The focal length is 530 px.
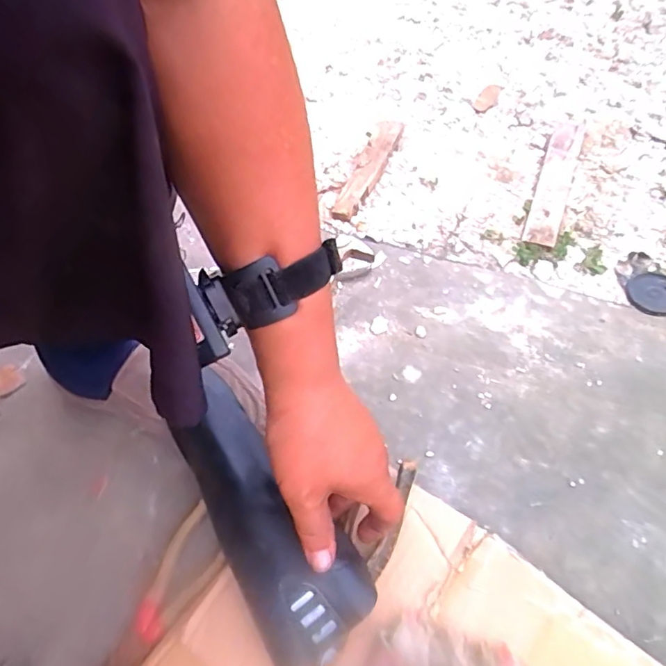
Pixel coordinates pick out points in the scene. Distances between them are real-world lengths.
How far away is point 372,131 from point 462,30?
12.27 inches

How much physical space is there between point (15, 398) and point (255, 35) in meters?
0.48

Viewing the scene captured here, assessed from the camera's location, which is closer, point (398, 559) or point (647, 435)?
point (398, 559)

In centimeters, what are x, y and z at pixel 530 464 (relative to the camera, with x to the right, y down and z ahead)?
(17.9, 11.8, 47.8)

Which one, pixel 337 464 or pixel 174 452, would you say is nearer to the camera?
pixel 337 464

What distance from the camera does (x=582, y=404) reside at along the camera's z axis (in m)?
0.51

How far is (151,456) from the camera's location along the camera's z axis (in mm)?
516

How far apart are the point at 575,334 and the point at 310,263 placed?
1.221 ft

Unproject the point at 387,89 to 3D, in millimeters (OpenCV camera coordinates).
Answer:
(89, -398, 864)

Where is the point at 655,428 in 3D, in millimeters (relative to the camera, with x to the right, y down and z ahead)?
(292, 87, 480)

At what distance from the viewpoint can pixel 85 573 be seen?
46.3 cm

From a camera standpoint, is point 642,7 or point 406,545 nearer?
point 406,545

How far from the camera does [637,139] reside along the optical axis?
72.5cm

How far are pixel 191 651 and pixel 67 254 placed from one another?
0.30 metres

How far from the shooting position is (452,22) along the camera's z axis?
947 mm

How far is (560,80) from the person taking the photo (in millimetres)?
823

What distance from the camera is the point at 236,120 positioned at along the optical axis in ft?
0.87

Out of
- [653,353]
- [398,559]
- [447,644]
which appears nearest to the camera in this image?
[447,644]

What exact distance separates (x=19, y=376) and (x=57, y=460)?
0.357 feet

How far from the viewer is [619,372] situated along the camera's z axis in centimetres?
52.5

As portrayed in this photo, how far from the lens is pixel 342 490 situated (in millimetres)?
335

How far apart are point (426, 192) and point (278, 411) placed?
1.597ft

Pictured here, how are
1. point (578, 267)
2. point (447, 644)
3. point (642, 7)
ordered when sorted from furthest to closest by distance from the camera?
point (642, 7) → point (578, 267) → point (447, 644)
